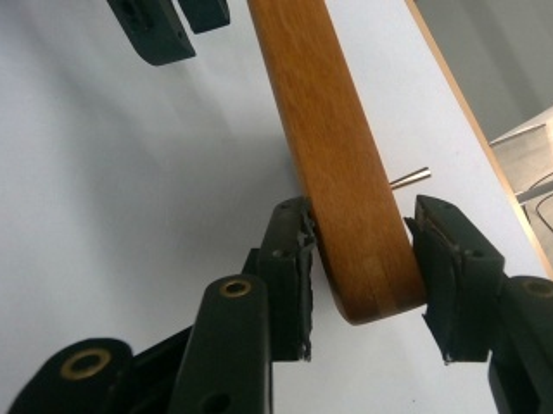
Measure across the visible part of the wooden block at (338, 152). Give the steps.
True size ≈ 2.3 cm
Edges: (297, 165), (374, 141)
Size in the image = sqrt((374 - 297)^2 + (165 - 141)^2) = 81 px
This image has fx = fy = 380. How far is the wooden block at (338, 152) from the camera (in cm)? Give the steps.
Distance = focal length * true size / size in the image = 380 * 2.3 / 81 = 10.8 cm
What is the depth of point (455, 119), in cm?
40.0
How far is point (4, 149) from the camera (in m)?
0.163
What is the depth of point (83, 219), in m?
0.170
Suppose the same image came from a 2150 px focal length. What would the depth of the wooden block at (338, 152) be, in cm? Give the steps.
Distance = focal length * true size / size in the image = 2150 * 2.3 / 81 = 61.0 cm
